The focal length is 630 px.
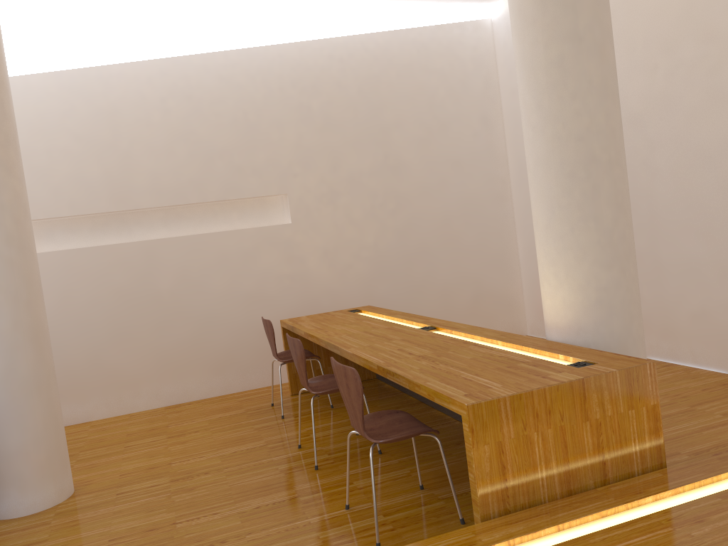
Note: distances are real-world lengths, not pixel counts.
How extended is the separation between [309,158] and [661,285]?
119 inches

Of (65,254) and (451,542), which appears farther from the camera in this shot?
(65,254)

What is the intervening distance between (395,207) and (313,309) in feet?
3.99

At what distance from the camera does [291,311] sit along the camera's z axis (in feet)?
18.2

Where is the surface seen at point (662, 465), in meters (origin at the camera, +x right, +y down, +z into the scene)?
(1.07, 0.69, 2.26)

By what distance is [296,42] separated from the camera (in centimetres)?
552

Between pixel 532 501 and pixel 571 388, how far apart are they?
40 cm

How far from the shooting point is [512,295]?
624 centimetres

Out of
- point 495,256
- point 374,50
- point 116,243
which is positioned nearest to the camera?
point 116,243

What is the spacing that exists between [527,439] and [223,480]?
187cm

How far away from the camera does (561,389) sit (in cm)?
213

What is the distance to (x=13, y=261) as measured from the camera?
3201mm

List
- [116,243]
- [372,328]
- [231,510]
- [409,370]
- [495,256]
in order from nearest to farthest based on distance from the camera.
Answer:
[409,370], [231,510], [372,328], [116,243], [495,256]

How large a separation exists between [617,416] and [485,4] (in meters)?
4.92

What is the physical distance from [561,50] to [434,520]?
202 cm

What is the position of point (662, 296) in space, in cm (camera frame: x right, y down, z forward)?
(215, 17, 454)

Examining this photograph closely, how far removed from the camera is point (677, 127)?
4206 millimetres

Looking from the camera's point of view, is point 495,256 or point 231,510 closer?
point 231,510

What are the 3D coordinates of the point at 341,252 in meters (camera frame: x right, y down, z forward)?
(-0.20, -0.18, 5.68)

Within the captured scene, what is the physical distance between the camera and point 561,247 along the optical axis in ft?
9.04

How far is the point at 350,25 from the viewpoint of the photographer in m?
5.80

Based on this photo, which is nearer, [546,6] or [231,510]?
[546,6]

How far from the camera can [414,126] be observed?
5.88 metres
